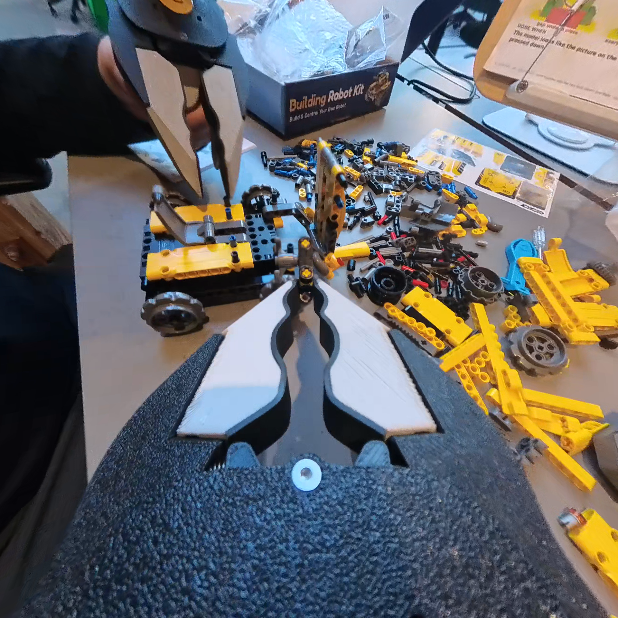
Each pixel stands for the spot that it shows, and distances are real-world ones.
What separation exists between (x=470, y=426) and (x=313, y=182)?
0.300 meters

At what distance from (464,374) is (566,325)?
0.322 feet

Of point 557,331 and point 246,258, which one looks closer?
point 246,258

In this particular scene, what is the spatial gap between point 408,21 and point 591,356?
54.8 cm

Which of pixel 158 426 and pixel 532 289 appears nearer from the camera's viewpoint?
pixel 158 426

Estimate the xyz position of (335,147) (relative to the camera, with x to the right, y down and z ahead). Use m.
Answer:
(0.036, -0.219, 0.353)

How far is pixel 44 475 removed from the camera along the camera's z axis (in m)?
0.210

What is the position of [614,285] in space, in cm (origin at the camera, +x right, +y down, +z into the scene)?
(30.6, -2.4, 25.9)

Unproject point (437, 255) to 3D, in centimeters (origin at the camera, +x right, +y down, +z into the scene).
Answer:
(12.6, -5.3, 25.4)

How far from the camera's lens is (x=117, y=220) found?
25.6 centimetres

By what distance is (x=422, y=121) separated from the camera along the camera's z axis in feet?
1.414

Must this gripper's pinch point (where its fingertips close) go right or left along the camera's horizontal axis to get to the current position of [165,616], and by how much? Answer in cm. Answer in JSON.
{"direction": "left", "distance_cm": 1.9}

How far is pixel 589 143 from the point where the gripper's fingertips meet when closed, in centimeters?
57.0

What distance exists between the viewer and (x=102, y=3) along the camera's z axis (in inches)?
16.23

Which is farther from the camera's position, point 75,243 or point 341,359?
point 75,243

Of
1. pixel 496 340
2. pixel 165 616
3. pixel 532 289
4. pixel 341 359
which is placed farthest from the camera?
pixel 532 289

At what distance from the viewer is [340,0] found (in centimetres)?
48.6

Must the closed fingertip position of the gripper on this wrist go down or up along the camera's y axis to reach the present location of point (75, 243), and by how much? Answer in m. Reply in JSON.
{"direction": "up", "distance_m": 0.045}

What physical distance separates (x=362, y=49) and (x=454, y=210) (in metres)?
0.289

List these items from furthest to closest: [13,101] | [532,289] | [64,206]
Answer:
1. [64,206]
2. [13,101]
3. [532,289]

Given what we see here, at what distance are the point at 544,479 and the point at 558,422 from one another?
4.1 centimetres

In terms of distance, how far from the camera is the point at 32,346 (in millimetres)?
222

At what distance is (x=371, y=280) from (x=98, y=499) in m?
0.204

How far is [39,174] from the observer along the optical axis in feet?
1.062

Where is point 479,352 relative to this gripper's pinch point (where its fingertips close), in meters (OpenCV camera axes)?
(0.133, 0.048, 0.049)

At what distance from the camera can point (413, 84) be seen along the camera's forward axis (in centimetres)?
51.7

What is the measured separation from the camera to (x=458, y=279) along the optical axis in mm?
237
